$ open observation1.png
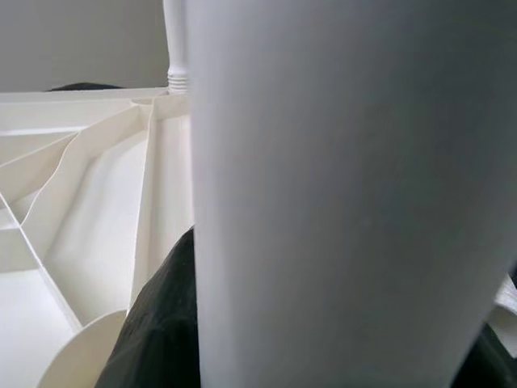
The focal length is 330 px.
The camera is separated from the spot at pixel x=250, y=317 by 6.2 cm.
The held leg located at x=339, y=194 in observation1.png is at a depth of 5.6 cm.
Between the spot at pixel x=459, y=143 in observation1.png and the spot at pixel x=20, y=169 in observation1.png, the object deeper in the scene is the spot at pixel x=20, y=169 in observation1.png.
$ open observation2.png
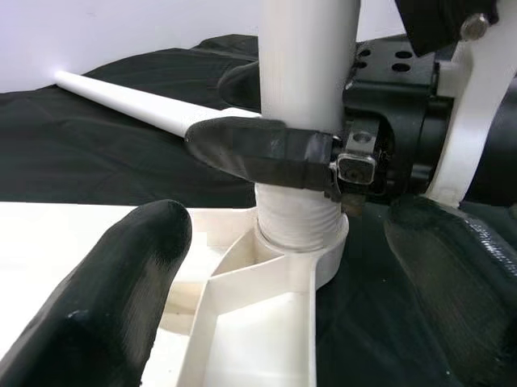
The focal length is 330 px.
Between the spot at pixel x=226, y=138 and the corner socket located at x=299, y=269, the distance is 9.3 cm.
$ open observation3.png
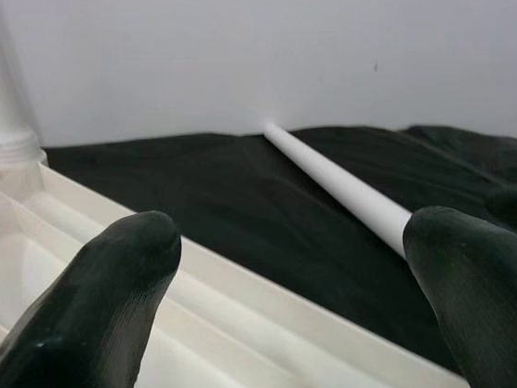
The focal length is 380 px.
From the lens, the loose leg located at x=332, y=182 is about 43.2 cm away.
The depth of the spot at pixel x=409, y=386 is 20.5 cm.
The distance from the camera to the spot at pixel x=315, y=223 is 38.9 cm.
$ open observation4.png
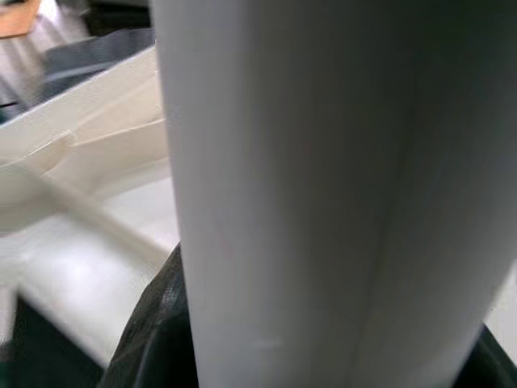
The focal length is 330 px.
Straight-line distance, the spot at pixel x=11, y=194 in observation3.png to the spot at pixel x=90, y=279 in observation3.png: 35.3 cm.
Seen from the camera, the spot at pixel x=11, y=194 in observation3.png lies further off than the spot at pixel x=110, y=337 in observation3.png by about 29.2 cm.
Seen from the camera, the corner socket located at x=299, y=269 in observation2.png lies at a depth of 18.5 cm.
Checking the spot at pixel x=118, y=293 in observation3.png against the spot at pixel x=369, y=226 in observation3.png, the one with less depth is the spot at pixel x=118, y=293 in observation3.png.
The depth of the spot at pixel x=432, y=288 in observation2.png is 7.6 cm.
